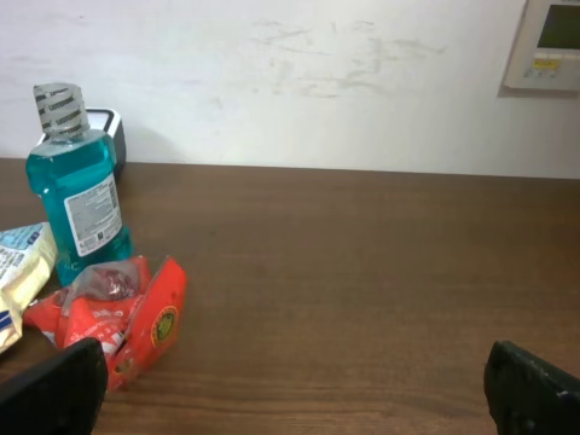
Operator: I want to know how far the point at column 300, row 100 is from the point at column 245, row 242.
(A) 25 cm
(B) 12 cm
Robot: A
Operator: Which lies at the greater depth: the point at column 445, row 382 or the point at column 245, row 242?
(A) the point at column 445, row 382
(B) the point at column 245, row 242
Robot: B
Operator: How far into the scene is the point at column 190, row 284, counting from the camera?
(A) 18 cm
(B) 8 cm
(C) 79 cm
(D) 37 cm
Robot: D
Operator: please estimate depth for the point at column 90, row 148
(A) 57 cm
(B) 31 cm
Robot: B
Operator: Find the distance between the point at column 155, row 92 and the camera.
(A) 101 cm
(B) 57 cm
Robot: B
Operator: Tell me the distance from the viewpoint to the point at column 502, row 297.
(A) 37 cm
(B) 64 cm
Robot: A
Operator: Is the point at column 300, row 100 nearer than 80 cm to the camera or not?
(A) No
(B) Yes
Robot: B
